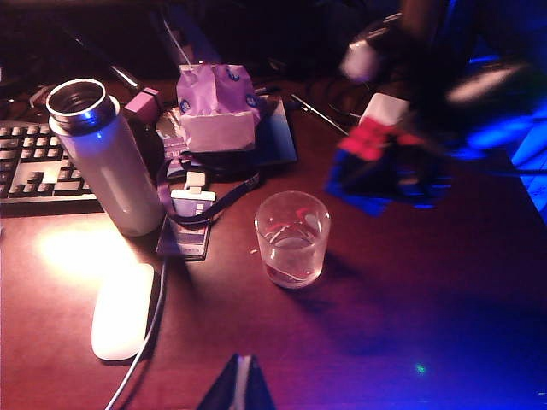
Input: How far should the hand move laterally to line up with the cup @ [291, 219]?
Output: I'd say 19 mm to the right.
Input: how much further does the gripper need to advance to be level with the cup @ [291, 219]
Output: Approximately 331 mm.
Input: How far off is the white bottle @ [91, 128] from whoever took this picture?
Output: 373 mm or so.
